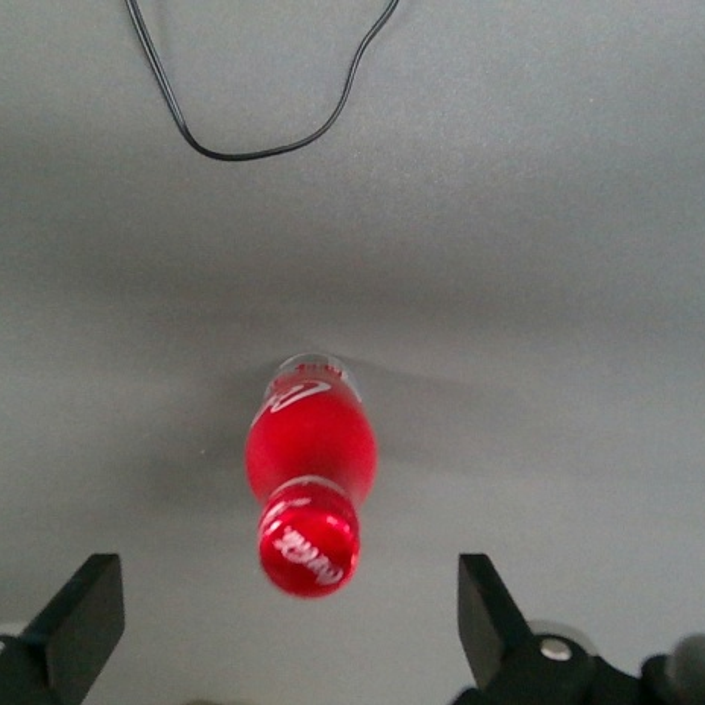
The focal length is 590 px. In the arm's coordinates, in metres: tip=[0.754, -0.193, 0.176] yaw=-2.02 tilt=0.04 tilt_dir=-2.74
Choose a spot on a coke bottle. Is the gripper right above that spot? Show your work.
Coke bottle: pixel (310, 486)
Where the gripper would land: (283, 563)
Gap right in the picture ≈ 0.008 m
Gap up in the picture ≈ 0.017 m
Picture right, in the arm's axes = (cos(yaw), sin(yaw)) = (cos(-2.02), sin(-2.02)) = (-0.434, -0.901)
Picture up, in the arm's axes = (-sin(yaw), cos(yaw)) = (0.901, -0.434)
Move = gap right × picture right + gap up × picture up = 0.008 × (-0.434, -0.901) + 0.017 × (0.901, -0.434) = (0.012, -0.015) m
Goal = tip + move = (0.754, -0.193) + (0.012, -0.015) = (0.766, -0.208) m
Distance to move = √(0.012² + (-0.015)²) = 0.019 m
Lined up (within 0.02 m)? 0.019 < 0.02, so yes
